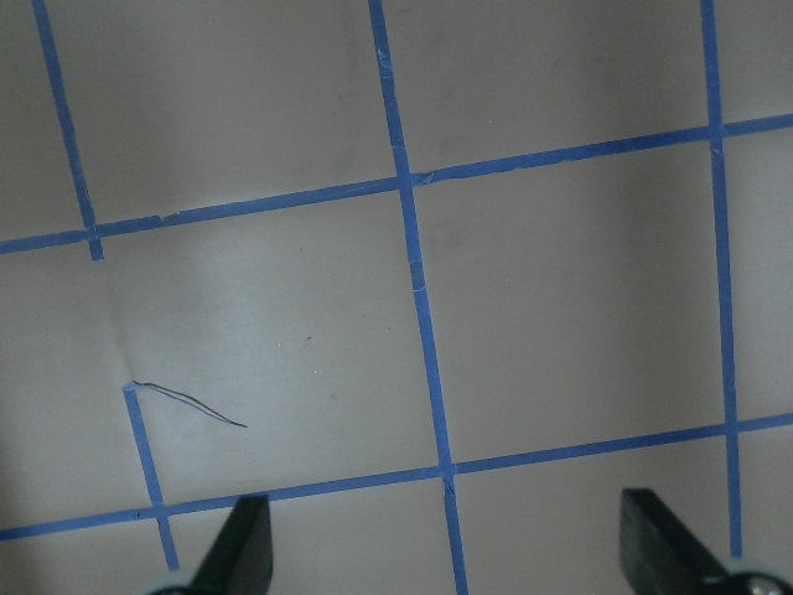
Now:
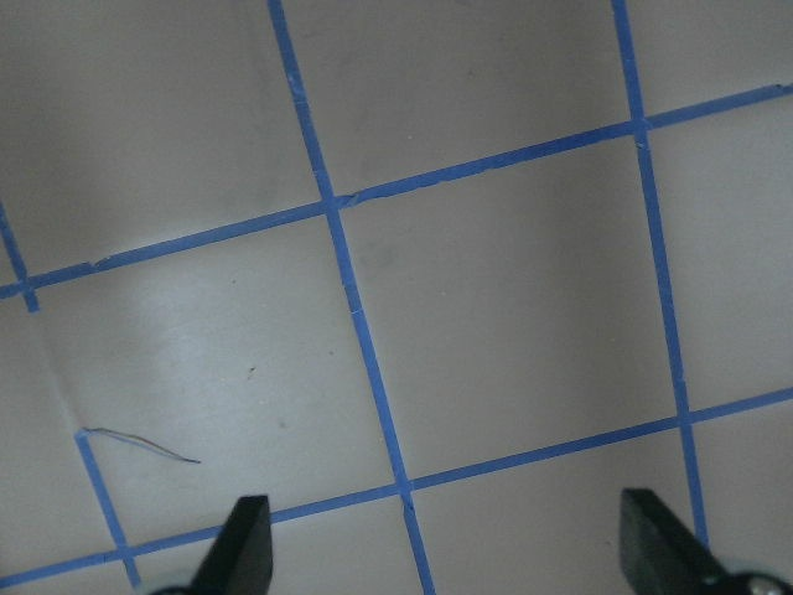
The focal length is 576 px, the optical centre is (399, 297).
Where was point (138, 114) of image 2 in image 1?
[225, 73]
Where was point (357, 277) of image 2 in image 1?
[423, 255]
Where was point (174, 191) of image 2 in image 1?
[252, 153]
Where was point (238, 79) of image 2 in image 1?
[328, 49]
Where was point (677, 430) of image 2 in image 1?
[723, 438]
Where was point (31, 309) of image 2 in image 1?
[95, 257]
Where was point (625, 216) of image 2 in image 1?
[693, 219]
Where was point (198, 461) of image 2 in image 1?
[245, 425]
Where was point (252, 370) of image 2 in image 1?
[308, 338]
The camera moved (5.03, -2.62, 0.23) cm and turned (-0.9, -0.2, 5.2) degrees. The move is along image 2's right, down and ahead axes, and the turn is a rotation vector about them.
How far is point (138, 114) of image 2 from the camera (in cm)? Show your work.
In image 1: (225, 73)
Lens distortion: small
Corrected for the turn = (225, 73) rotated by (0.9, 0.2, -5.2) degrees = (206, 80)
Parallax in x = 206 − 138 = 68 px
Pixels from centre = 206 − 399 = -193 px
Depth = (focal length × move right − pixels from centre × move ahead) / parallax = (576 × 5.03 − (-193) × 0.23) / 68 = (2897.28 − (-44.39)) / 68 = 2941.67 / 68 = 43.3 cm
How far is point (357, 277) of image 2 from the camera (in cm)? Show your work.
In image 1: (423, 255)
Lens distortion: small
Corrected for the turn = (423, 255) rotated by (0.9, 0.2, -5.2) degrees = (421, 244)
Parallax in x = 421 − 357 = 64 px
Pixels from centre = 421 − 399 = 22 px
Depth = (focal length × move right − pixels from centre × move ahead) / parallax = (576 × 5.03 − 22 × 0.23) / 64 = (2897.28 − 5.06) / 64 = 2892.22 / 64 = 45.2 cm
